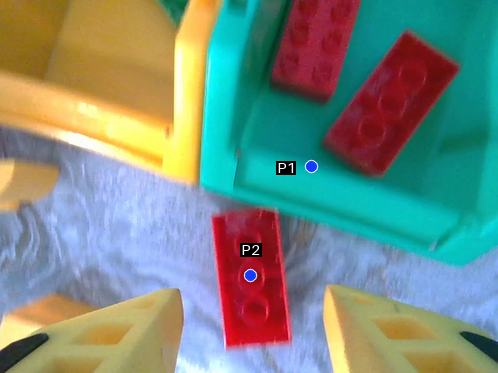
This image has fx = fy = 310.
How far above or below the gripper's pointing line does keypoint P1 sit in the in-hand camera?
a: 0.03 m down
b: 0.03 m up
b
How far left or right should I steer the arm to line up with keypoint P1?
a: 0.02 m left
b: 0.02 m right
b
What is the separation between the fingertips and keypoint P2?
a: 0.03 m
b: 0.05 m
b
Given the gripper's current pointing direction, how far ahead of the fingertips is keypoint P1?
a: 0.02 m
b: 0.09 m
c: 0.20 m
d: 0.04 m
d
